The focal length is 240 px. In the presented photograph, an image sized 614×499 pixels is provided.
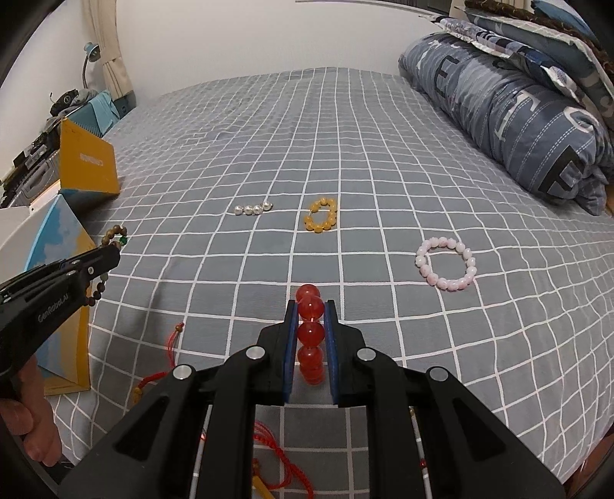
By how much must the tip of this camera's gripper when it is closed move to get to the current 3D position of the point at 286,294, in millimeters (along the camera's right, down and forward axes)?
(-26, 5, 85)

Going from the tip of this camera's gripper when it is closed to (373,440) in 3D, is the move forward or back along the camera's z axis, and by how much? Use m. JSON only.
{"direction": "back", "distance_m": 0.086}

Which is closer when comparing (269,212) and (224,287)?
(224,287)

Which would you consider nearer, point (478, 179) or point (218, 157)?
point (478, 179)

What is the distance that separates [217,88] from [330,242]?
0.980 m

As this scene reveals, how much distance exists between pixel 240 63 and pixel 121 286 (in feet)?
3.576

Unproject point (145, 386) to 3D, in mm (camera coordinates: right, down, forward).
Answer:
(-152, 124, 146)

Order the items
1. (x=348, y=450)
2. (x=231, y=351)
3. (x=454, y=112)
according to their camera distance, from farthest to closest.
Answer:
1. (x=454, y=112)
2. (x=231, y=351)
3. (x=348, y=450)

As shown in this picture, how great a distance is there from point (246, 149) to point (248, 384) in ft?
1.538

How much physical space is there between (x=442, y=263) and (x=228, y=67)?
1185 mm

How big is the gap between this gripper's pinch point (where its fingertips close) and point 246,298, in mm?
104

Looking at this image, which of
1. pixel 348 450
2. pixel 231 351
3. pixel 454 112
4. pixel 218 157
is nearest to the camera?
pixel 348 450

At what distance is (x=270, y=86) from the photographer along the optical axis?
0.761 meters

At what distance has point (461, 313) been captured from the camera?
7.52 inches

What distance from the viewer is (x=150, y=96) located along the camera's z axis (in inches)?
34.04

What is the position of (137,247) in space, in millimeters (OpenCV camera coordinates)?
(-241, -4, 259)

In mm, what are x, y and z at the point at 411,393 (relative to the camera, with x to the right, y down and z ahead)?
(31, 45, 60)

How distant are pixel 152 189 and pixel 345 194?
1.166 feet

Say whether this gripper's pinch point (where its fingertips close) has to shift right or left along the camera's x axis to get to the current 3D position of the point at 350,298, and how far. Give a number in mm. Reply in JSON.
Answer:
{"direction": "right", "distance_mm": 33}

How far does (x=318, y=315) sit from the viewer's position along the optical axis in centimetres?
11.6

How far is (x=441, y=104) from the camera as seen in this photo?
604mm

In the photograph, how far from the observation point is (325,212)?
0.292m

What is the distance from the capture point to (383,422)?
0.149 ft

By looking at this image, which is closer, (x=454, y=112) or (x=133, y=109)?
(x=454, y=112)

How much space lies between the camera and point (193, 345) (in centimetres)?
17.9

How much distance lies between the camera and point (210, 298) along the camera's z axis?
211mm

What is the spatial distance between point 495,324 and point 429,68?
81.2 centimetres
